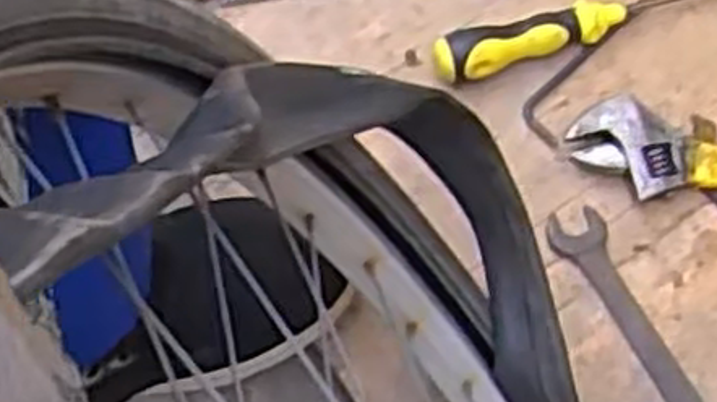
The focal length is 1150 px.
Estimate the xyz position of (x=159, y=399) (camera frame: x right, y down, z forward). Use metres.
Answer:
(-0.116, 0.116, 0.675)

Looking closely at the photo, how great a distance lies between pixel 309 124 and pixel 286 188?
5.6 cm

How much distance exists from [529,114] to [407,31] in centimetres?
9.1

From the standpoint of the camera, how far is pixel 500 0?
0.716 metres

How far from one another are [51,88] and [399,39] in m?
0.377

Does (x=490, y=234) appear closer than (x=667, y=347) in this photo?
Yes

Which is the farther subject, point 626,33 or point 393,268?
point 626,33

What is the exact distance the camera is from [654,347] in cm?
65.8

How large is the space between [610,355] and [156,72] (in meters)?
0.359

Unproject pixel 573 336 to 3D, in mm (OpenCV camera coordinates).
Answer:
(124, 78, 664)

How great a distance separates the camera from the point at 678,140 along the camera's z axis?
2.217 feet

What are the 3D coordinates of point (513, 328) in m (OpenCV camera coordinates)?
(0.077, 0.063, 0.573)

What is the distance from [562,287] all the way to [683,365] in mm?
80

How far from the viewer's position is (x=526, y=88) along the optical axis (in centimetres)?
70.0

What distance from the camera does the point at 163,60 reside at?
15.68 inches

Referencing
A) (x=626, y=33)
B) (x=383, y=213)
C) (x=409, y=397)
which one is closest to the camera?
(x=383, y=213)

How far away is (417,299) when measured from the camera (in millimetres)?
565

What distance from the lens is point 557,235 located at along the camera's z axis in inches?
26.54

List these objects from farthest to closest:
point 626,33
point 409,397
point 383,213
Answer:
point 626,33
point 409,397
point 383,213

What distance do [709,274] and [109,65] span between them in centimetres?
42.0

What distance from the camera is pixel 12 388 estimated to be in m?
0.154

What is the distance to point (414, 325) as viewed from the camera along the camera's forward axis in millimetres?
570

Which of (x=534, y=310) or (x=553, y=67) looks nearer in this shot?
(x=534, y=310)
